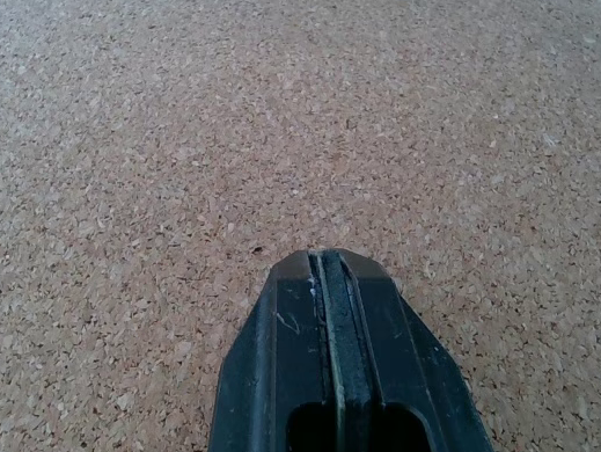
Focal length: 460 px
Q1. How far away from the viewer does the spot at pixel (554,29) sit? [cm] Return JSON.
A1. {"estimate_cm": 17.2}

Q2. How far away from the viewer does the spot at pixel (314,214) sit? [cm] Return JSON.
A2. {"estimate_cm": 12.2}

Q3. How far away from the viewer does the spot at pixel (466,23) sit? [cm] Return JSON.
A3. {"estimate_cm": 17.4}

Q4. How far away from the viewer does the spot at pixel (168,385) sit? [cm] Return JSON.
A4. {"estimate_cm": 9.4}

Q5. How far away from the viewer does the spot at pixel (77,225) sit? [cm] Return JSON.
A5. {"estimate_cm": 11.8}

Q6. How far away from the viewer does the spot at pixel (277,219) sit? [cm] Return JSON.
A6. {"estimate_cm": 12.0}

